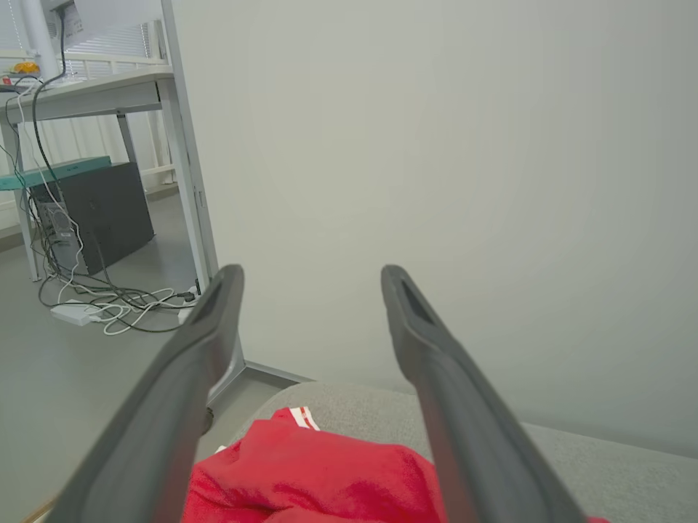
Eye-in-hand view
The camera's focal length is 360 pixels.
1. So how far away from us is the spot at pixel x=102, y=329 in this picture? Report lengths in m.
around 1.181m
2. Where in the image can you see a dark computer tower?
x=97, y=211
